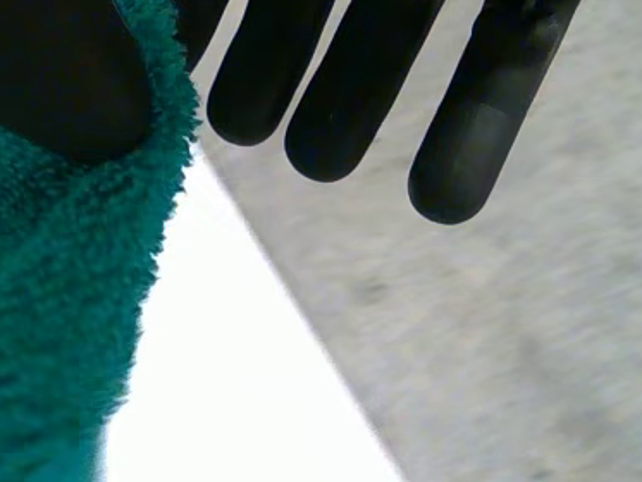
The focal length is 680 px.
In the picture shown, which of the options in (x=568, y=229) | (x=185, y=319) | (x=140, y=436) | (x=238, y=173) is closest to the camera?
(x=140, y=436)

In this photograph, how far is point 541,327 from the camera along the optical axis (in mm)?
585

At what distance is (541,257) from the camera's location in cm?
58.3

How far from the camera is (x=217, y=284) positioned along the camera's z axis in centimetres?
56.8

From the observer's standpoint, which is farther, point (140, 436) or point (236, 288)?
point (236, 288)

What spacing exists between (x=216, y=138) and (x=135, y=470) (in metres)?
0.404

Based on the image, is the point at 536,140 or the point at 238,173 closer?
the point at 536,140

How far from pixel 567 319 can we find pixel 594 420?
0.266 feet

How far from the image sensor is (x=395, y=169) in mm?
627

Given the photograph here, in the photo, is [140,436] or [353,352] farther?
[353,352]

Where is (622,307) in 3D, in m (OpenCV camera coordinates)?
(0.233, 0.051, 0.562)

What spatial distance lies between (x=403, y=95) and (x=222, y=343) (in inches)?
10.94

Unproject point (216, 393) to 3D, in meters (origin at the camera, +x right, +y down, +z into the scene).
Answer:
(-0.073, 0.104, 0.468)

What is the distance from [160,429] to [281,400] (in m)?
0.147

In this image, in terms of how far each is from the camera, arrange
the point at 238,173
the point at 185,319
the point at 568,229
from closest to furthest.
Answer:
the point at 185,319 → the point at 568,229 → the point at 238,173

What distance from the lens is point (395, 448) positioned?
0.631 metres

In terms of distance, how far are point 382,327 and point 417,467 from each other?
125mm

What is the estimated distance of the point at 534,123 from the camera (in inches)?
22.95

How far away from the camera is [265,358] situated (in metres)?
0.554

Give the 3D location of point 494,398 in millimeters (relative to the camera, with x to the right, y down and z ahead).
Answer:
(144, 132, 600)

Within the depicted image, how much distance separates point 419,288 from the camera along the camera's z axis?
2.037 ft

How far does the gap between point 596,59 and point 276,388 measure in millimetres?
365

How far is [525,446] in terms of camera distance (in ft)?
1.941
